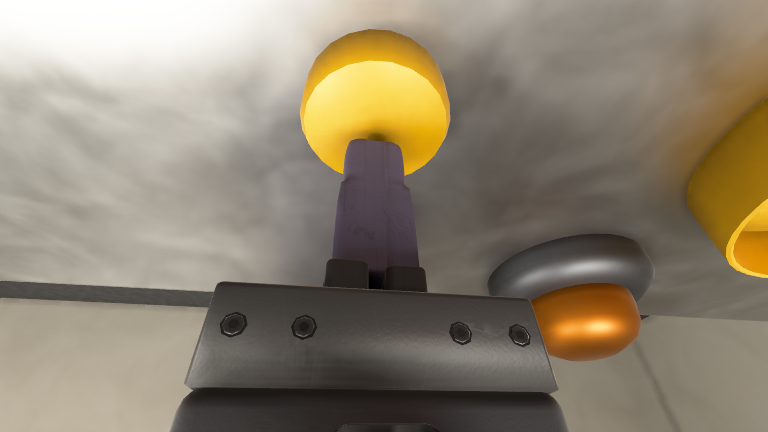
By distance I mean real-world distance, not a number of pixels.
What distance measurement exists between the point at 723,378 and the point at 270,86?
3028mm

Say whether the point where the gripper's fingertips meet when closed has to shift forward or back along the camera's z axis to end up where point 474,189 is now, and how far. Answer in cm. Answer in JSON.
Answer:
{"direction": "forward", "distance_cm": 6.0}

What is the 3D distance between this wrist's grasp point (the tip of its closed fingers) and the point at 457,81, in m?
0.049

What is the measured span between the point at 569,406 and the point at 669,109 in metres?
2.739

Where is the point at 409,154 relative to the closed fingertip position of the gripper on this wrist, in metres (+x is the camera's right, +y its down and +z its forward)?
(0.015, -0.003, 0.010)

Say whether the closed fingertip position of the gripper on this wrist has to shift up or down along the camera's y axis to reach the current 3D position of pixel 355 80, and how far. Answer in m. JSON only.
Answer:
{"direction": "up", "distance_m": 0.024}

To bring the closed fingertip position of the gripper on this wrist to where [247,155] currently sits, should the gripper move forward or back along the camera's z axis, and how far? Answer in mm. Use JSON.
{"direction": "forward", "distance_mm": 38}

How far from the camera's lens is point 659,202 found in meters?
0.200

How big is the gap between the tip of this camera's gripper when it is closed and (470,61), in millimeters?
54

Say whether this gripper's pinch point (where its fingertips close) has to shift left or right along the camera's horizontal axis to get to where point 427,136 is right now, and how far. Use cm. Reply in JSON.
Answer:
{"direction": "right", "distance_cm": 2.2}

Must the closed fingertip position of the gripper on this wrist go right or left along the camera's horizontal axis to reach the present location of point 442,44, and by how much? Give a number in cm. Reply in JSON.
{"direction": "right", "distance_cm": 2.7}

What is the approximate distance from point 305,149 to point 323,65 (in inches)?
2.14

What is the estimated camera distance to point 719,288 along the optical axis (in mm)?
290

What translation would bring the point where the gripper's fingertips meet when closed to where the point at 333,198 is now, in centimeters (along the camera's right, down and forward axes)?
(-2.5, 1.3, 6.4)

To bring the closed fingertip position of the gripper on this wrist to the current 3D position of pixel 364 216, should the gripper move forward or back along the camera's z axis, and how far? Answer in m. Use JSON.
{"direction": "back", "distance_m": 0.031}

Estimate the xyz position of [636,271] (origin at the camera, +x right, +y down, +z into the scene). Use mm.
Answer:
(166, 36, 219)

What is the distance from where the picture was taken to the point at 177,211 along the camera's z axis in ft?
0.651

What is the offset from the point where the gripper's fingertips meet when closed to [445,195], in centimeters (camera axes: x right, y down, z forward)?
(4.0, 1.1, 6.3)

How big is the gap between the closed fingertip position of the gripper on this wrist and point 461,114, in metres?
0.051

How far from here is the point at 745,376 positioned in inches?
75.93
